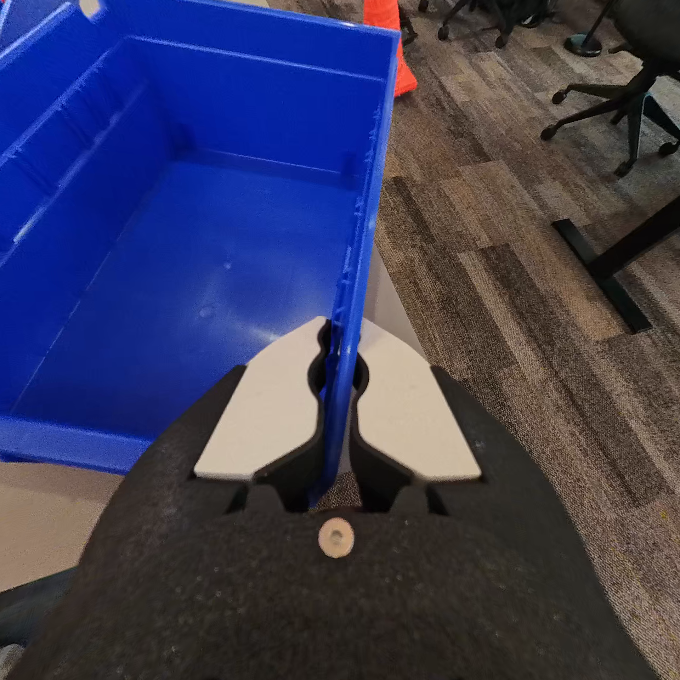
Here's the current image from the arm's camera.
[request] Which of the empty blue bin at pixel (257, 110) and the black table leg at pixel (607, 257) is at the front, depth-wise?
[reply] The empty blue bin.
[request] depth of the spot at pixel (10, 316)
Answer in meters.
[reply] ~0.165 meters.
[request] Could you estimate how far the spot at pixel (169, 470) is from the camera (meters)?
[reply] ~0.063 meters.
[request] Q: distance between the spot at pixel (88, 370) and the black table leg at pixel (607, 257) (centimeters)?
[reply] ~155.9 centimeters.
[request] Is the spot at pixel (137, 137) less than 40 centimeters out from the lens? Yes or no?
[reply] Yes.
